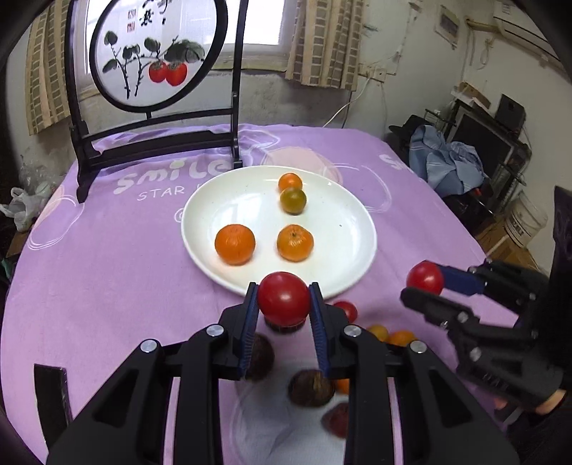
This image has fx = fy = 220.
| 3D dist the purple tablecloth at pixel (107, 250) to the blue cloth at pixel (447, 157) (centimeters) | 132.0 |
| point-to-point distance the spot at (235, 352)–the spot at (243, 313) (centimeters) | 2.3 |
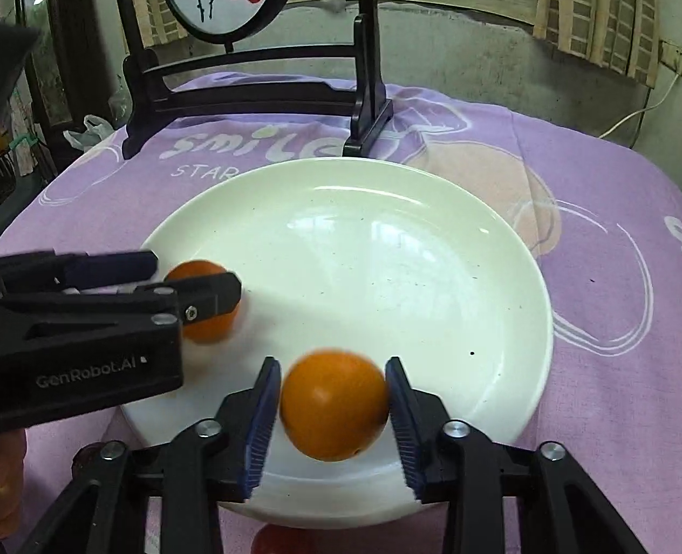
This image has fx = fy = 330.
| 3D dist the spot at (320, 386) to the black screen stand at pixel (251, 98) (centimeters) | 38.5 |
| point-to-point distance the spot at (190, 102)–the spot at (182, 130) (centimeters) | 4.5 |
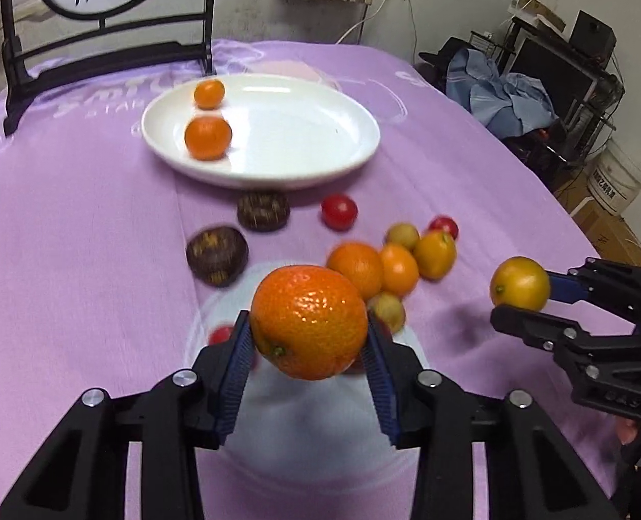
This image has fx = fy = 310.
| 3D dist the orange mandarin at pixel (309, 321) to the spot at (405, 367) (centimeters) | 3.2 |
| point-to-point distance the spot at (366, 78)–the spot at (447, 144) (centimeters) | 20.1 |
